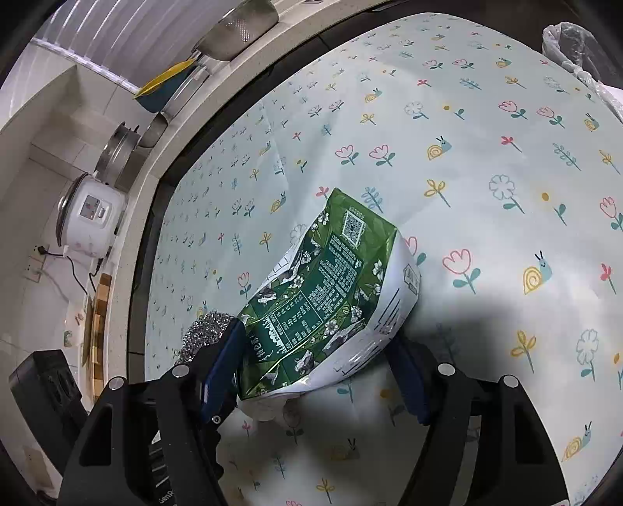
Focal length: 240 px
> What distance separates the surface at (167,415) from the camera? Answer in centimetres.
Depth: 5.1 centimetres.
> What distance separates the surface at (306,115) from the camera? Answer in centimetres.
Depth: 22.9 centimetres.
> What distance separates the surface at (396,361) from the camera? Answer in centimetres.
Depth: 9.1 centimetres.
